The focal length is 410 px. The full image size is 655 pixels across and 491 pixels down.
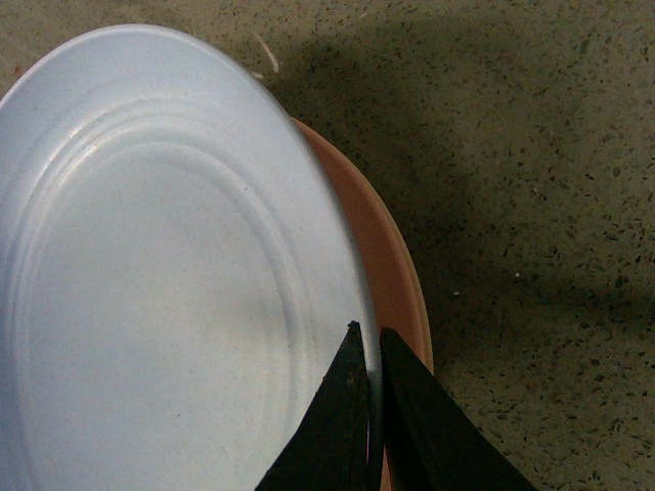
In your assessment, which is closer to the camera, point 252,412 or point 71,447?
point 252,412

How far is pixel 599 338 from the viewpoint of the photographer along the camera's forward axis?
13.1 centimetres

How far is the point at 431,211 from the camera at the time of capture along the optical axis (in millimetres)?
157

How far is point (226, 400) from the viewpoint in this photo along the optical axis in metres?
0.131

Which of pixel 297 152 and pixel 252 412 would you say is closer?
pixel 297 152

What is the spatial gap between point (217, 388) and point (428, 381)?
0.079m

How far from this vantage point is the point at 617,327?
0.424 feet

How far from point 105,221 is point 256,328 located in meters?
0.082

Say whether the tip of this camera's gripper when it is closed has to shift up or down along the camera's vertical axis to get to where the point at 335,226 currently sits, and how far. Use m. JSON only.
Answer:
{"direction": "up", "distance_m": 0.028}

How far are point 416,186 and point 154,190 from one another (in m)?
0.100

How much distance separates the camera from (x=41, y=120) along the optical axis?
0.537 ft

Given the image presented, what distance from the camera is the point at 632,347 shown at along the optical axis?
0.416 ft

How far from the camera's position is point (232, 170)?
133mm

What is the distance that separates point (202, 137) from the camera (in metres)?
0.139

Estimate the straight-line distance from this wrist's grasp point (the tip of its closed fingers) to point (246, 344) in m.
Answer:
0.045

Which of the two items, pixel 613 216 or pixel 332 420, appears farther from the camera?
pixel 613 216

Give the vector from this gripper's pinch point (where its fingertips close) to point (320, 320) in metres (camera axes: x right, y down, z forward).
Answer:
(-0.010, -0.002, 0.017)

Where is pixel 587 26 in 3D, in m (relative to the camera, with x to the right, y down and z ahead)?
(0.091, -0.079, 0.141)

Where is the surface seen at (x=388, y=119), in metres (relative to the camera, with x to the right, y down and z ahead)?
(0.025, -0.055, 0.169)

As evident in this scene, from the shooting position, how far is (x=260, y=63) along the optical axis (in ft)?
0.666

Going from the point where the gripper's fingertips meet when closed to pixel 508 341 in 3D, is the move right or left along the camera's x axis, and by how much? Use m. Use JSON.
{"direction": "right", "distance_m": 0.055}

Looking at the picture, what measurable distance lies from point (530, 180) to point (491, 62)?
49mm

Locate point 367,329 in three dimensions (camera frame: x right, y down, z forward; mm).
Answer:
(8, 16, 83)

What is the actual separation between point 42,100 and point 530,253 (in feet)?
0.633

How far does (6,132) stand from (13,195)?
0.092 feet

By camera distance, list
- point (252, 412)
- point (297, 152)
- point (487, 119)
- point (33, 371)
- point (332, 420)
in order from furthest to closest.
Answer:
point (33, 371), point (487, 119), point (252, 412), point (297, 152), point (332, 420)

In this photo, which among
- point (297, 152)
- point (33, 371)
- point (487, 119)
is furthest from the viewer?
point (33, 371)
